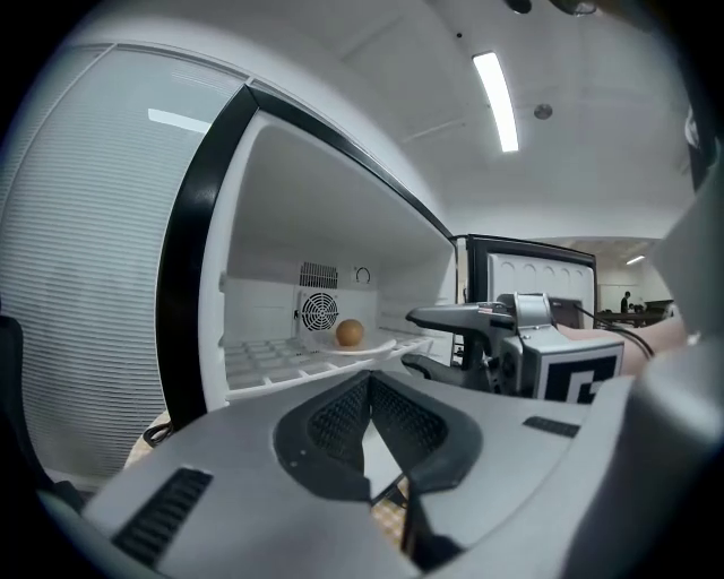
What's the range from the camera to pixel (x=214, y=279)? The camera sees pixel (x=214, y=279) at a depth of 0.073 metres.
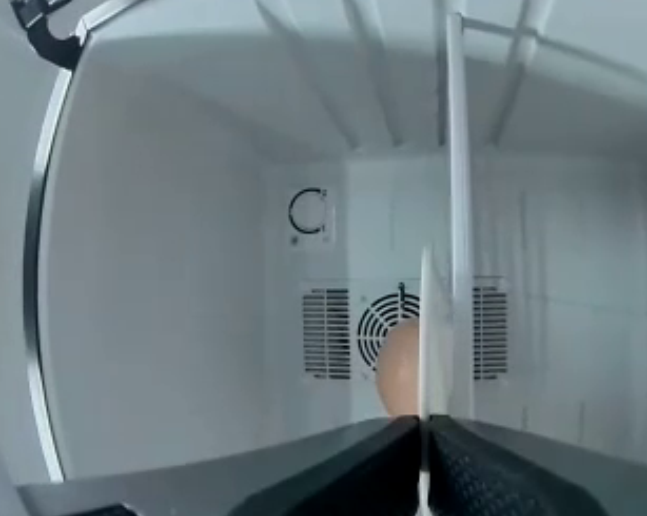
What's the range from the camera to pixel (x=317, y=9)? The camera sees pixel (x=317, y=9) at a depth of 0.134 metres.
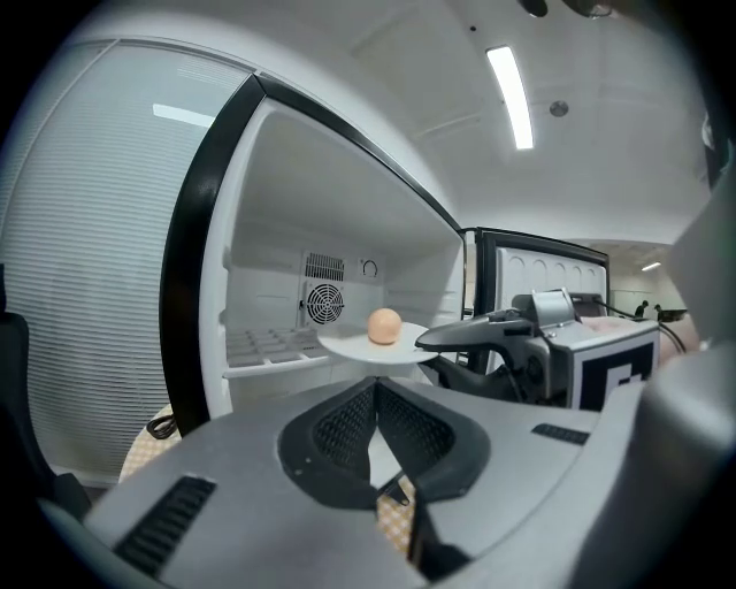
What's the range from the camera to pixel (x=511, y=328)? The camera sees pixel (x=511, y=328) at a depth of 0.126 metres.
